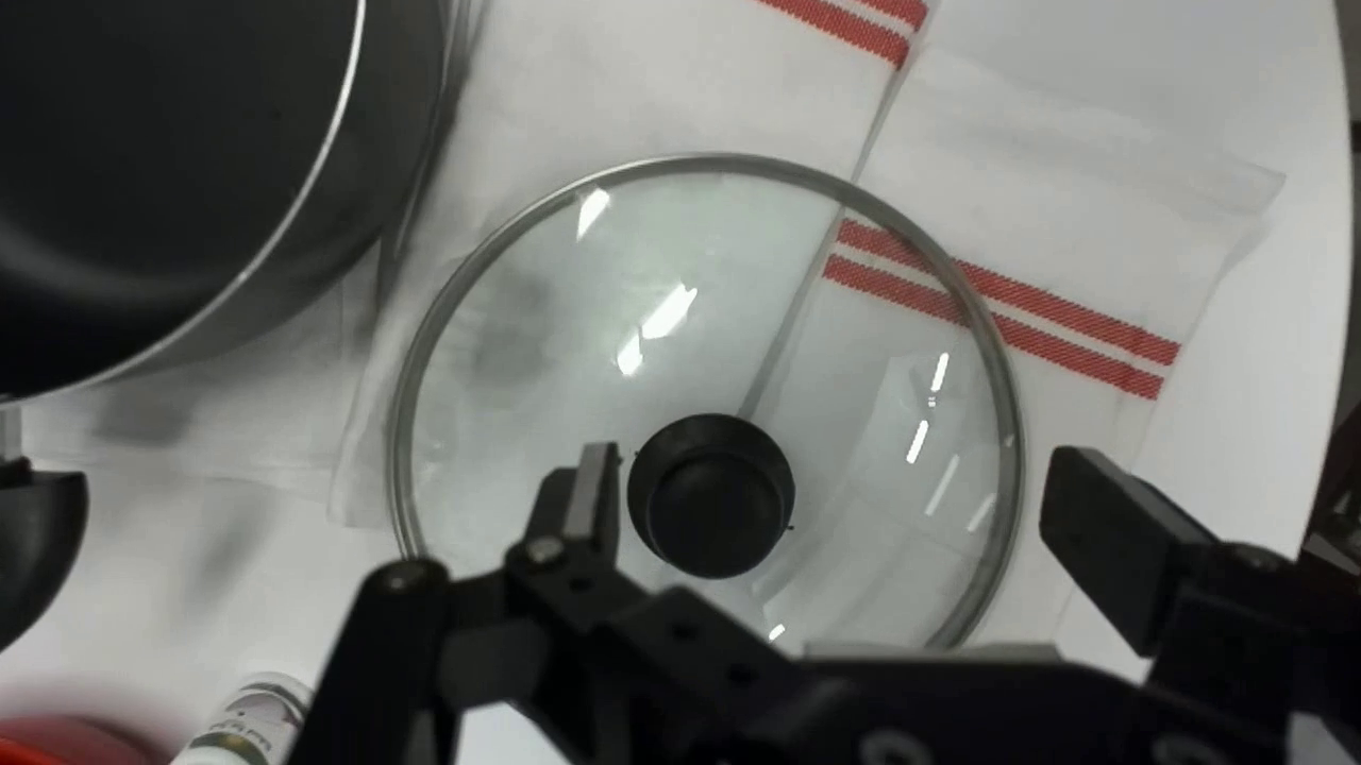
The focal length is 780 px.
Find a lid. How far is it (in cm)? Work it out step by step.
Pixel: (710, 315)
Opposite edges: (423, 323), (1020, 460)
Apparent span = sqrt((1020 - 423)^2 + (460 - 323)^2) = 613 px
Physical span: about 24.2 cm
Depth = focal length * physical span / apparent span = 780 * 24.2 / 613 = 30.8 cm
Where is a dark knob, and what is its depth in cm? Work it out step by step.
Pixel: (710, 479)
Opposite edges: (642, 448), (778, 538)
Apparent span = sqrt((778 - 642)^2 + (538 - 448)^2) = 163 px
Physical span: about 5.6 cm
Depth = focal length * physical span / apparent span = 780 * 5.6 / 163 = 26.8 cm
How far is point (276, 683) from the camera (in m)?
0.33
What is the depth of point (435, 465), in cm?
31.6
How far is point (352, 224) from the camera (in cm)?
24.8
